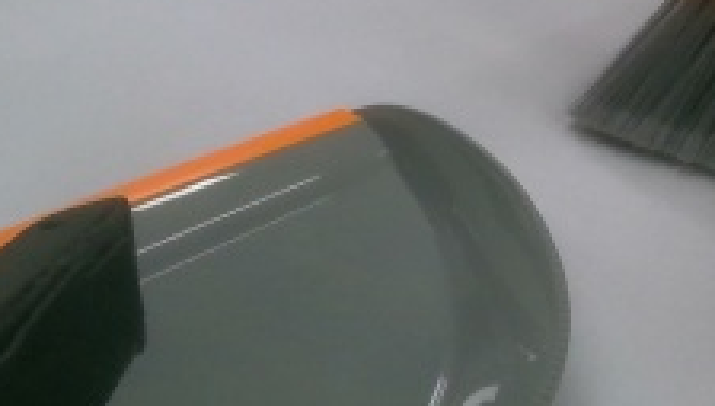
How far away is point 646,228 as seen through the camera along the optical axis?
229 mm

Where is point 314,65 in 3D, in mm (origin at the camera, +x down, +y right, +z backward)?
(-58, -18, -294)

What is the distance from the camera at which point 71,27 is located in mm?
308

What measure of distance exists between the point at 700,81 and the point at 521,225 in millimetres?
106

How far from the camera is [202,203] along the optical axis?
219 millimetres

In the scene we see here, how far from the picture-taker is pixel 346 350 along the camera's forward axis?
186mm

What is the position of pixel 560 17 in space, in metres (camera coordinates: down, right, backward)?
(-0.092, 0.101, -0.338)

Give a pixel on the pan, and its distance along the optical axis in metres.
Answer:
(327, 327), 0.191 metres

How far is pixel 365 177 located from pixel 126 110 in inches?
3.86

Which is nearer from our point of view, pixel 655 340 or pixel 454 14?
pixel 655 340

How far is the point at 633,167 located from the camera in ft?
0.83

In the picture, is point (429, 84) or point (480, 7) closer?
point (429, 84)

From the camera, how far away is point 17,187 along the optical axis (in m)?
0.23

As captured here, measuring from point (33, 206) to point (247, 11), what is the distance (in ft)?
0.48

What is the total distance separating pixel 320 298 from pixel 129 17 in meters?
0.19

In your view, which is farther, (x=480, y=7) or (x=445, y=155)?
(x=480, y=7)

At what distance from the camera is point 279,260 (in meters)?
0.21

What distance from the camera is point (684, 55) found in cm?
24.6
